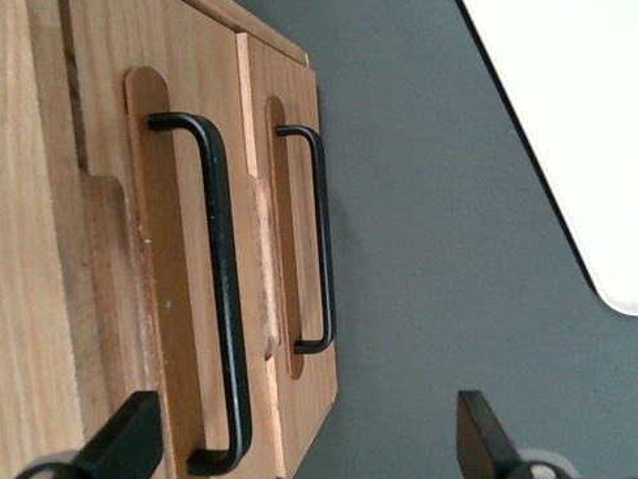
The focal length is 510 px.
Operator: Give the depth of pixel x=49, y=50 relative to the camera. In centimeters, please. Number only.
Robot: 17.1
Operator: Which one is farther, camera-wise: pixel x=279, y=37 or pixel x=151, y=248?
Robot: pixel x=279, y=37
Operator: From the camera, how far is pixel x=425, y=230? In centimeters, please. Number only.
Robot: 47.5
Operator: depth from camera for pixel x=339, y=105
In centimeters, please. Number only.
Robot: 48.0
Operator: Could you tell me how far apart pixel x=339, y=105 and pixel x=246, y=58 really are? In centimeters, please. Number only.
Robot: 17.4
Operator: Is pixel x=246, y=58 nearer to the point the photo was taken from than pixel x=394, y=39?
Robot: yes
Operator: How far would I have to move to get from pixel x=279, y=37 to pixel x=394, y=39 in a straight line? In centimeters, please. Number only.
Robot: 12.5
